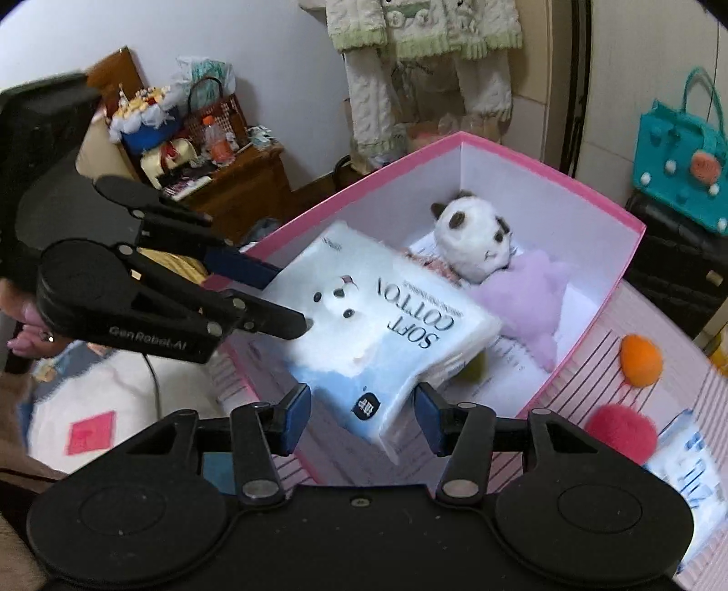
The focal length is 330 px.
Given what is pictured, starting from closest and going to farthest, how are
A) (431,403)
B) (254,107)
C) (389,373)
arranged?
(431,403), (389,373), (254,107)

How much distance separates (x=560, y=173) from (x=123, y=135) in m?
1.17

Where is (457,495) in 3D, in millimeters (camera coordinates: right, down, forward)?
(18, 32, 53)

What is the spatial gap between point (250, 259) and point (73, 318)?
0.13m

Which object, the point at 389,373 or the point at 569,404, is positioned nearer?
the point at 389,373

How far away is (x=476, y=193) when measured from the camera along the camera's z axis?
0.34m

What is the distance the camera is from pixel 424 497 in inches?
2.15

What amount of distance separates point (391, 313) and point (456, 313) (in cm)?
3.5

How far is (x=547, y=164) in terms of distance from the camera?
1.03 meters

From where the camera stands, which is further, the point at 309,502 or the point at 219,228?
the point at 219,228

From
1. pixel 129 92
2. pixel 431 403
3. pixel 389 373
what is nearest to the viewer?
pixel 431 403

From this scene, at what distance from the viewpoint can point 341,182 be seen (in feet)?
5.19

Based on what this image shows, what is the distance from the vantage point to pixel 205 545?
0.04 meters

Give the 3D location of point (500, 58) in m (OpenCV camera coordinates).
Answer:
(0.459, -0.834, 0.794)

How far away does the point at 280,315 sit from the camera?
0.18m

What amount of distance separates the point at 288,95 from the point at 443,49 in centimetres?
76.2

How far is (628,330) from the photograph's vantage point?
10.31 inches

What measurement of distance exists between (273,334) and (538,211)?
0.27 metres

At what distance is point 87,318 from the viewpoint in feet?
0.31

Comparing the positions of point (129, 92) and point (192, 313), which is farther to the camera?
point (129, 92)

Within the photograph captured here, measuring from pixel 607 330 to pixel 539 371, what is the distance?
3.84 inches

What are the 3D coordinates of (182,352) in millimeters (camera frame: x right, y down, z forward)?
(-74, 15, 127)

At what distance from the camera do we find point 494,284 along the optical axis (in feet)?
0.92
